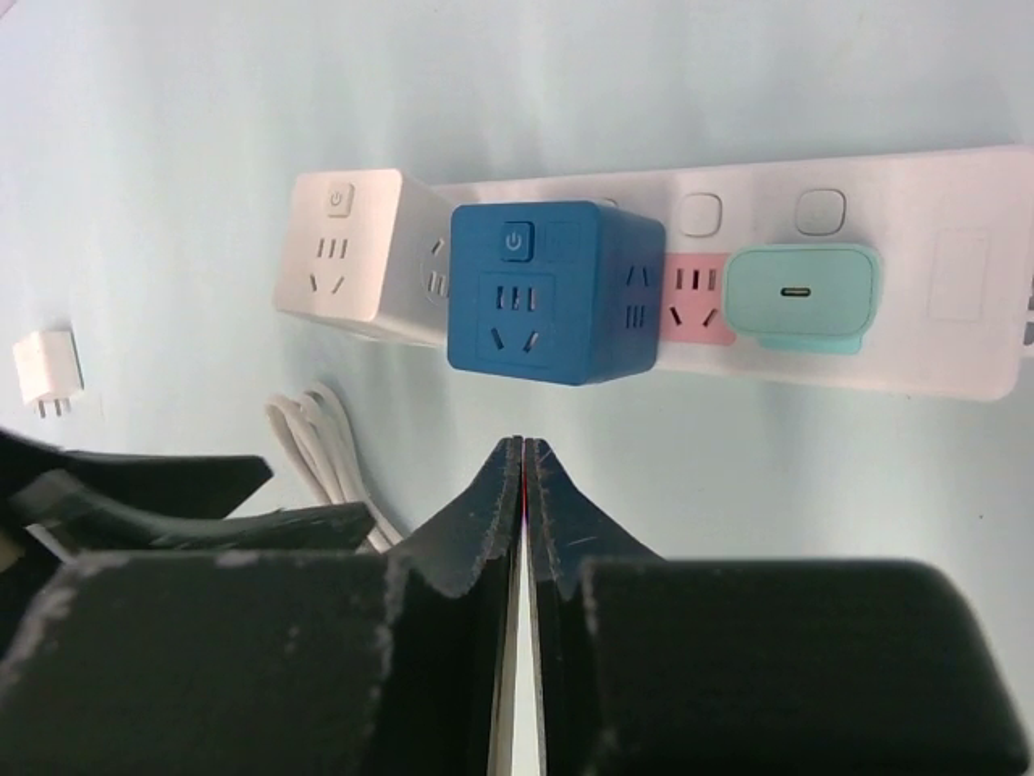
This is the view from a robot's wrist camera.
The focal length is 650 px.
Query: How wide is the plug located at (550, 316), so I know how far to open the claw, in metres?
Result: 0.085
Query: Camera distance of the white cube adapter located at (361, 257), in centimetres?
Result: 25.3
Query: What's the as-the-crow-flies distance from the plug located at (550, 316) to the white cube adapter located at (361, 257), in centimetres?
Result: 8.1
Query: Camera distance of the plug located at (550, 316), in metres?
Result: 0.228
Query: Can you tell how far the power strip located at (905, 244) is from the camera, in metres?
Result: 0.240
